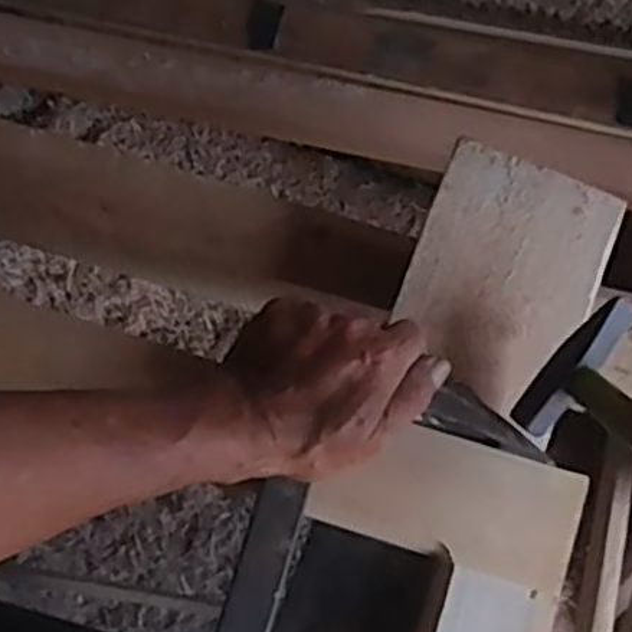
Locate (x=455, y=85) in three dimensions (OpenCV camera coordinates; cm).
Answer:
(11.3, -18.6, 72.3)

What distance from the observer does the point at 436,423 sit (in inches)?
20.16

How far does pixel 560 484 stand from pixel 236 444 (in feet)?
0.63

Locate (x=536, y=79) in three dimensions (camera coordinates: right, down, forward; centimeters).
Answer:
(18.2, -19.5, 74.0)

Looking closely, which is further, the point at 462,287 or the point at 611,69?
the point at 611,69

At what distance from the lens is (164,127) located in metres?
1.04

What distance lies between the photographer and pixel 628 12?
0.77 m

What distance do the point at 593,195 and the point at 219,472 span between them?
0.30m

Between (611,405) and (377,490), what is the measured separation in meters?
0.14

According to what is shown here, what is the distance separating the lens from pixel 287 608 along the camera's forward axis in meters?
0.50

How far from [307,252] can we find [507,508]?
0.23 m

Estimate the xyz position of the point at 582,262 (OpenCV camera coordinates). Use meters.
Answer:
(0.168, -0.033, 0.559)

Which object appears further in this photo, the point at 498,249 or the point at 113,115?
the point at 113,115

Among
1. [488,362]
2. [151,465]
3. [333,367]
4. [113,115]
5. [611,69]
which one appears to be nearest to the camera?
[151,465]

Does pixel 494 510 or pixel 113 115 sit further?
pixel 113 115

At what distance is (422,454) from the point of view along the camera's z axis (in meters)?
0.51

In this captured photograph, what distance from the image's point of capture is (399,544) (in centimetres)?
50.7

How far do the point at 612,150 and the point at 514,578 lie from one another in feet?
1.26

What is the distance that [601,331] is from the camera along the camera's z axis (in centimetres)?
49.5

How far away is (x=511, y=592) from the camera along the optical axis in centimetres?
49.2

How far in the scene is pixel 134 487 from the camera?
413 mm

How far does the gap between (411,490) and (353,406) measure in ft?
0.26

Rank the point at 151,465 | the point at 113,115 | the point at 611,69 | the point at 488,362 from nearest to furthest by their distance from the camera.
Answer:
the point at 151,465
the point at 488,362
the point at 611,69
the point at 113,115
